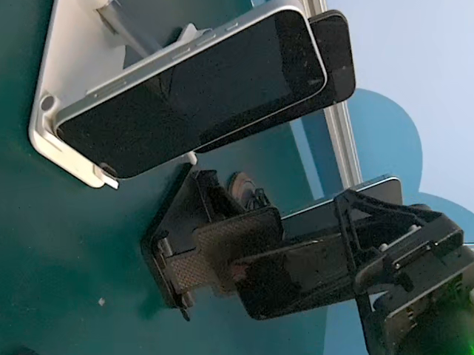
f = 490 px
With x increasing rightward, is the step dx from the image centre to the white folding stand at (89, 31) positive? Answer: no
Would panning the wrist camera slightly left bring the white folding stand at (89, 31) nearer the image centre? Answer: yes
